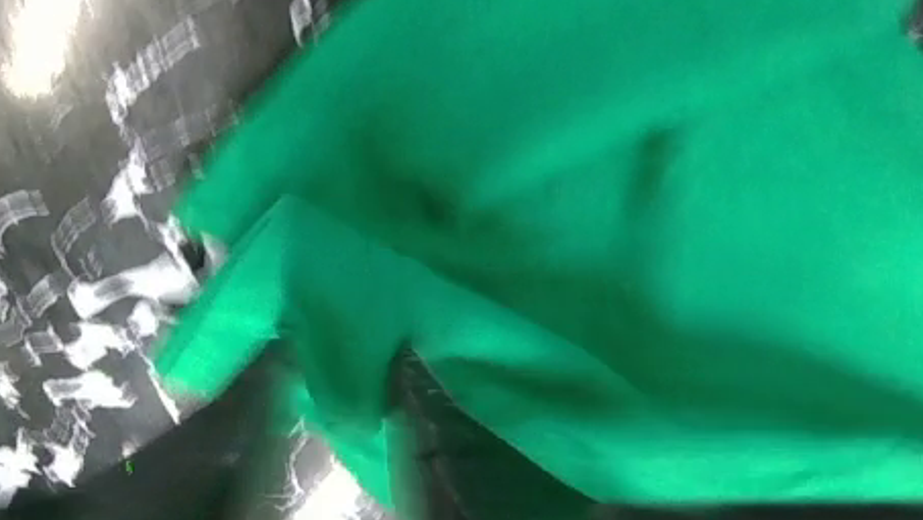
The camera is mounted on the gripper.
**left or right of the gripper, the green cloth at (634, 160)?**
right

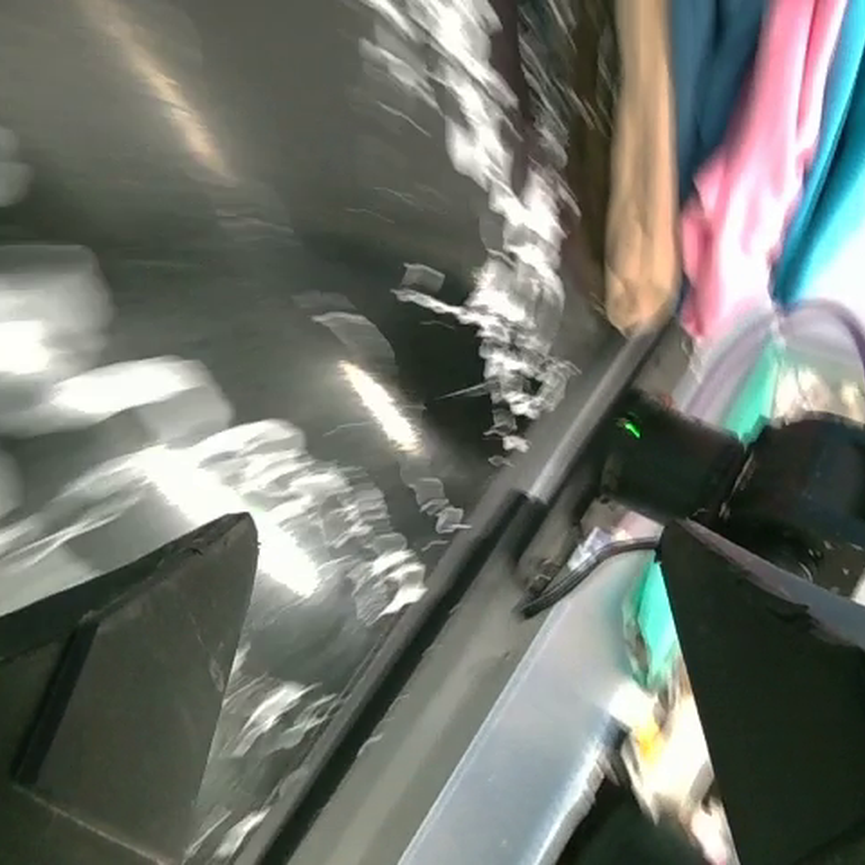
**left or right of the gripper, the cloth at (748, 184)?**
right

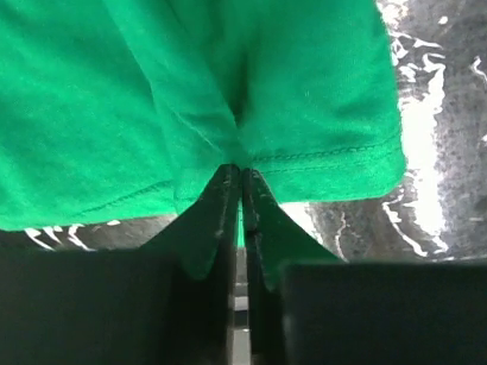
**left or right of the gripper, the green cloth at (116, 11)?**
left

